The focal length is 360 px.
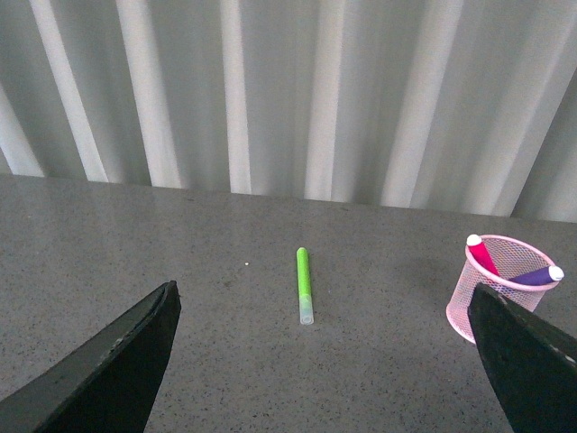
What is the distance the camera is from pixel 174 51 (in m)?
0.58

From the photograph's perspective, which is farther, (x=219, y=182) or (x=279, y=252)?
(x=219, y=182)

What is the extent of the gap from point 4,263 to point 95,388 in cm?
55.5

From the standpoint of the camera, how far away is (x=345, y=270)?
0.51 metres

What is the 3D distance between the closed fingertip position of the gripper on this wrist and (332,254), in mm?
442

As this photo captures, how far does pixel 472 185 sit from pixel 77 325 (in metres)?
0.66

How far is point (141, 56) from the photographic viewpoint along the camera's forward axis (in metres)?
0.57

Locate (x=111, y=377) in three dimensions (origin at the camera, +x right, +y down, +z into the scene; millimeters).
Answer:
(-34, 30, 68)

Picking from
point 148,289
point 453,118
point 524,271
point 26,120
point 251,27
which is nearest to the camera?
point 524,271

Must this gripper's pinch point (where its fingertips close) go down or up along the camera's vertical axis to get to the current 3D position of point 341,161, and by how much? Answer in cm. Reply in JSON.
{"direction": "up", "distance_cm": 12.7}

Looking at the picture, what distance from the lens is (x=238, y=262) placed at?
0.51m

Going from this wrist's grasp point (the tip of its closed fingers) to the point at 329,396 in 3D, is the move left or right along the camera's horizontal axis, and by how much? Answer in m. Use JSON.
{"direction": "right", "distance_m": 0.031}

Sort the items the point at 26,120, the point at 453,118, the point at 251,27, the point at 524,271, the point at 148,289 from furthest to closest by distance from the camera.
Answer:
the point at 26,120
the point at 453,118
the point at 251,27
the point at 148,289
the point at 524,271

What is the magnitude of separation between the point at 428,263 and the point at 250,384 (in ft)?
1.05

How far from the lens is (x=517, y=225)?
2.119 ft

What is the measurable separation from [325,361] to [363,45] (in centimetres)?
45.2

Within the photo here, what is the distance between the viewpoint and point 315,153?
2.107 feet

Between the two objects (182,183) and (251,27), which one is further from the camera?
(182,183)

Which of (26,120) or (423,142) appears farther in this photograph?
(26,120)

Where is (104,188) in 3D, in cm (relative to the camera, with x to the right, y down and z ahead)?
(-35.4, -6.3, 68.8)

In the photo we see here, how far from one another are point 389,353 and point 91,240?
45.0 cm

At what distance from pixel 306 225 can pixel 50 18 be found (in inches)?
19.86

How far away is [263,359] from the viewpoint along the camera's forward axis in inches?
14.81

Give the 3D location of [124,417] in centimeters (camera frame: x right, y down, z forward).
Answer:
(-3.4, 4.0, 7.4)

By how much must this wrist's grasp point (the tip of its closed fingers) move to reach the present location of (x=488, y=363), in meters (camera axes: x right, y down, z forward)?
(0.042, 0.015, -0.011)

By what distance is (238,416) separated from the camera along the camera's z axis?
1.057 feet

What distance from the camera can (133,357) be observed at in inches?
2.96
